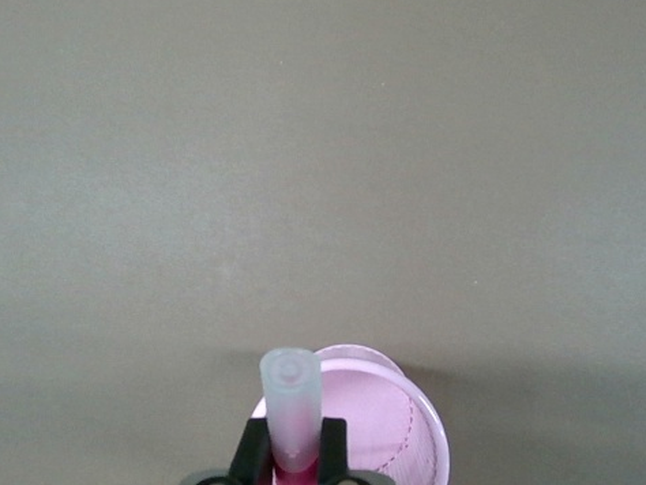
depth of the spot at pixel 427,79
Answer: approx. 33.6 cm
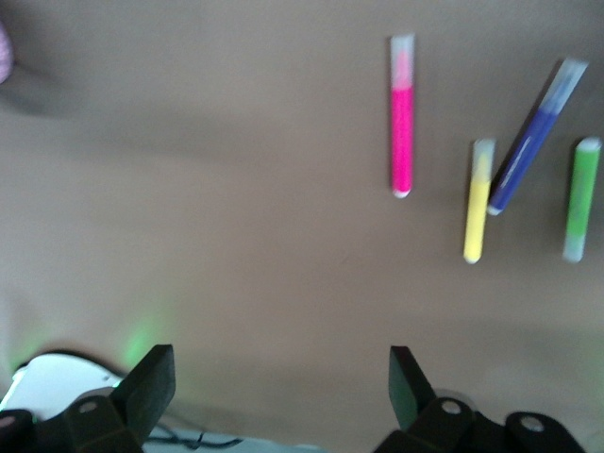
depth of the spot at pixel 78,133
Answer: approx. 32.6 cm
